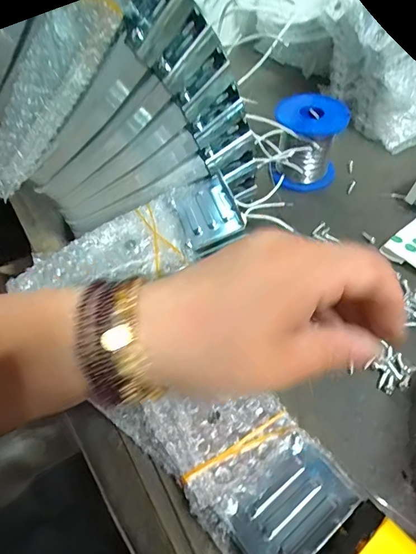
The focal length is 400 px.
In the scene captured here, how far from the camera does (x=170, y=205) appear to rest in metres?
0.30

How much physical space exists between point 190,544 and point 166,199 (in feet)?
0.72

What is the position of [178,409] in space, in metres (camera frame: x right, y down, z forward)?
(-0.017, 0.076, 0.232)

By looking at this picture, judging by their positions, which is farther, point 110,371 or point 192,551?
point 192,551

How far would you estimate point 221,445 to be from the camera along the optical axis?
0.22m

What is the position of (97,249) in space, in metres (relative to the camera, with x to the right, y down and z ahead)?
(-0.077, -0.019, 0.284)

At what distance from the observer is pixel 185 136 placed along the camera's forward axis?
295 mm

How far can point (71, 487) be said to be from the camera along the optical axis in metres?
0.37

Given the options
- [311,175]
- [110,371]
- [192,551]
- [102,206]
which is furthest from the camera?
[311,175]

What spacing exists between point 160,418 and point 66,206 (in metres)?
0.17

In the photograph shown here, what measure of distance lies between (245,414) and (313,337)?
74 millimetres

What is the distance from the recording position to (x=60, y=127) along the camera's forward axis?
0.857 feet

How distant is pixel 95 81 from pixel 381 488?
0.962 feet

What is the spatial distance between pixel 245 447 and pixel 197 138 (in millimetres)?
211

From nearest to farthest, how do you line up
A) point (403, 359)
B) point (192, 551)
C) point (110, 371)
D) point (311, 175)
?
point (110, 371)
point (192, 551)
point (403, 359)
point (311, 175)

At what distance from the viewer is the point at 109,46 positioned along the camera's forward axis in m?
0.24

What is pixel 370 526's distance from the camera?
17.3 cm

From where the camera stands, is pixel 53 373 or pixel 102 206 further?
pixel 102 206

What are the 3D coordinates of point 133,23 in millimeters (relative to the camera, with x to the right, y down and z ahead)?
(-45, -154, 245)

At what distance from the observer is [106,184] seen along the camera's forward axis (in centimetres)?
29.5

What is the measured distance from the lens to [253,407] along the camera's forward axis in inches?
9.03

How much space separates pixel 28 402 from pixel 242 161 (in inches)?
9.40

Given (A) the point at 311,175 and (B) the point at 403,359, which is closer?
(B) the point at 403,359
